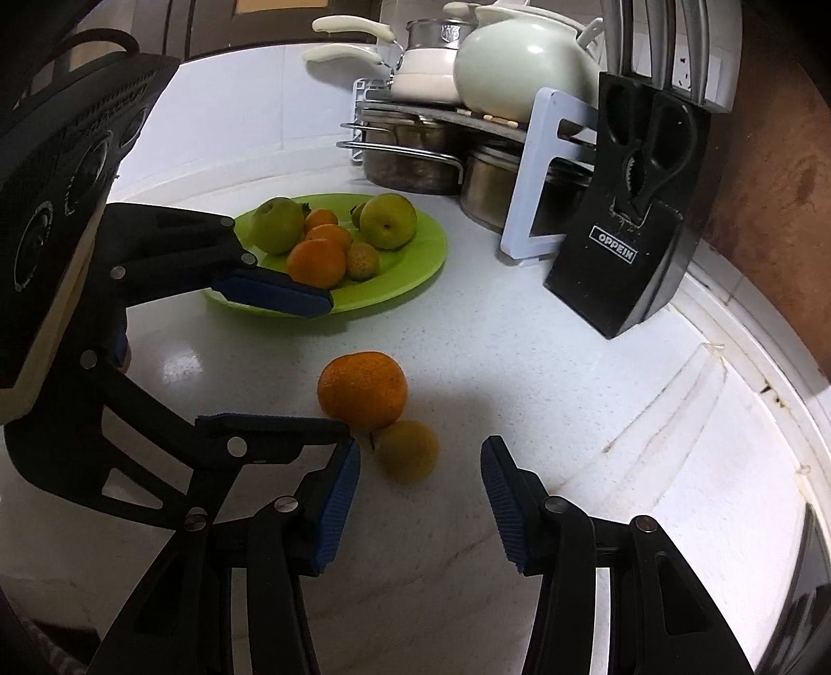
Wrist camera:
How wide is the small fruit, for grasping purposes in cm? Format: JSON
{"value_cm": 2.8}
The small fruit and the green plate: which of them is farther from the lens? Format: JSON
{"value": "green plate"}
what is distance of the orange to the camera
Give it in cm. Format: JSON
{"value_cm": 13.1}
